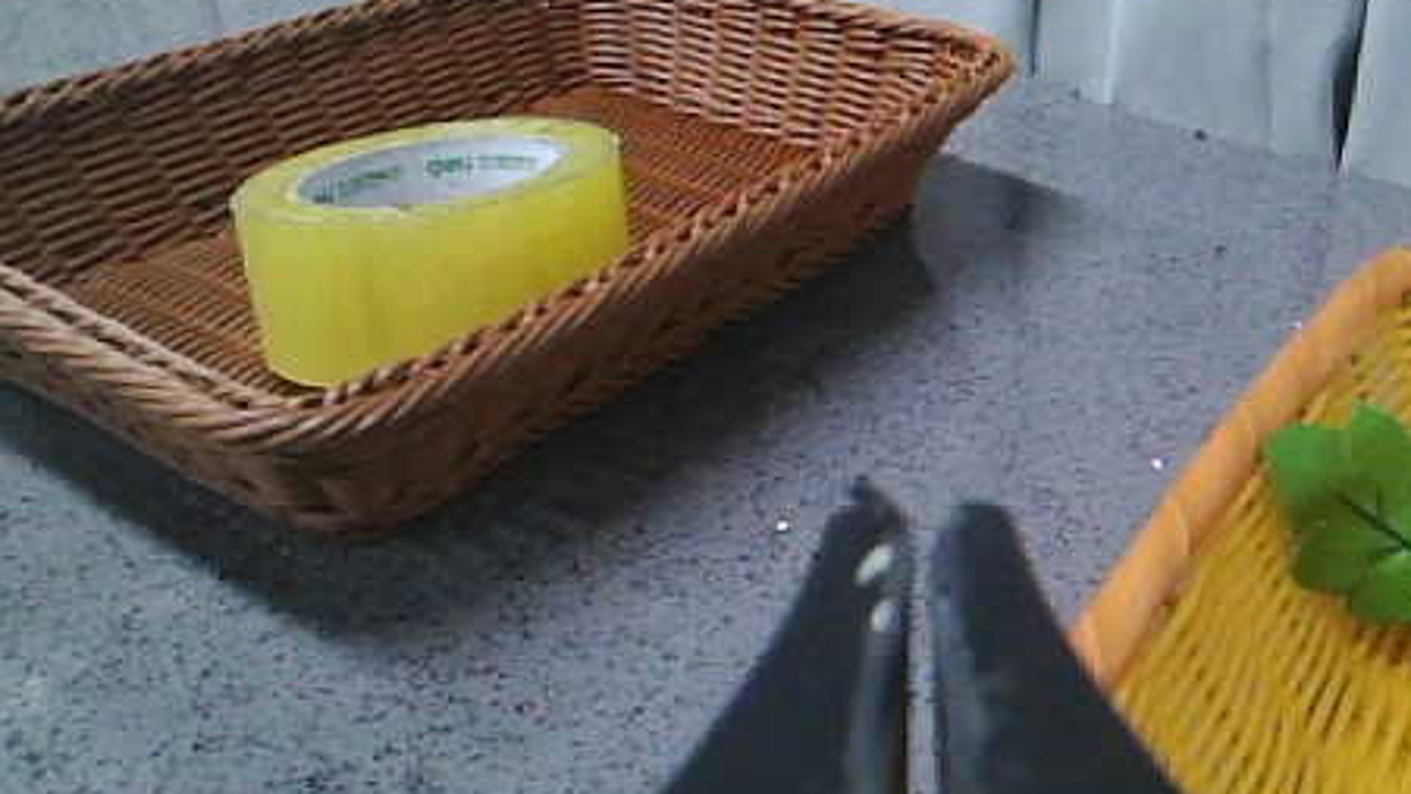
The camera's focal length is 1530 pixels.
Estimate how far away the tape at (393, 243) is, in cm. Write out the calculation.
Physical span ≈ 10.7 cm
Opposite edges: (249, 285), (626, 190)
Span in the image = √((626 - 249)² + (285 - 190)²) = 389 px
Depth = focal length · physical span / span in the image = 1530 · 10.7 / 389 = 42.1 cm
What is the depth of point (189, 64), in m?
0.548
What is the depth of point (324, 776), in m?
0.338
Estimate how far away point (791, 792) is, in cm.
7.5
